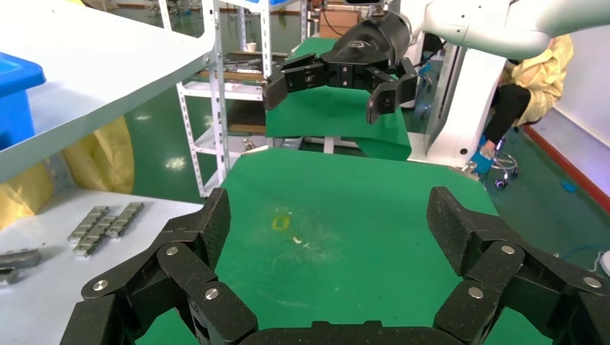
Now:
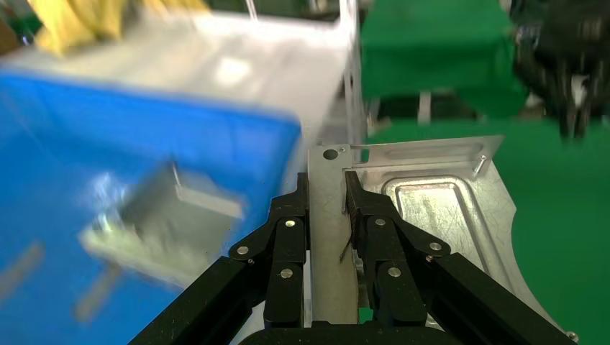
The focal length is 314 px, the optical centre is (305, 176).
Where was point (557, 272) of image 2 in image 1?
[322, 273]
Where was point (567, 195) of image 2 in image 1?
[351, 208]
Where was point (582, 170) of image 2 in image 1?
[368, 189]
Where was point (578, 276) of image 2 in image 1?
[338, 275]
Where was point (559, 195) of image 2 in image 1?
[344, 209]
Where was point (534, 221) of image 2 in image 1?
[317, 230]
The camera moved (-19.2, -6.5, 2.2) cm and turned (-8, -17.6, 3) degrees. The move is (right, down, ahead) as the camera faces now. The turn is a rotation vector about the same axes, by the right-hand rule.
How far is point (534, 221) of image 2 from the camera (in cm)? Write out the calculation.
Match in image 1: (317, 230)
Lens distortion: small
With the camera's turn undone = (317, 230) rotated by (8, 17.6, -3) degrees = (419, 184)
Parallax in x = 419 - 534 = -115 px
Pixels from centre = 419 - 305 = 114 px
Depth = (focal length · move right - pixels from centre · move ahead) / parallax = (314 · (-19.2) - 114 · 2.2) / (-115) = (-6028.8 - 250.8) / (-115) = -6279.6 / (-115) = 54.6 cm
